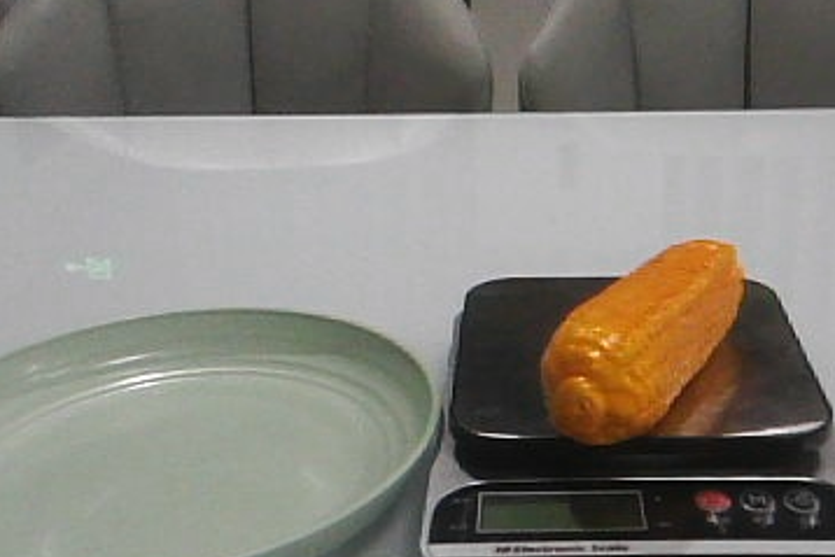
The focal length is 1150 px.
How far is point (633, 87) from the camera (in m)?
1.197
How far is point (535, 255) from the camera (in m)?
0.672
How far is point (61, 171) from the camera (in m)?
0.833
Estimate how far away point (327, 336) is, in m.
0.498
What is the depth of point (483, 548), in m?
0.357
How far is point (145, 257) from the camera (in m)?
0.667
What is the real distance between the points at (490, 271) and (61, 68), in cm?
68.2
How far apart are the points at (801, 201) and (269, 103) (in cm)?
67.3
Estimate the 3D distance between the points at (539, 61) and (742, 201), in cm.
43.9
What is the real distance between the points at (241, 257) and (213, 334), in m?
0.172
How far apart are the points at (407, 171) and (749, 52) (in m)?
0.534
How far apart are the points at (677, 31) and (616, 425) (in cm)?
90.9
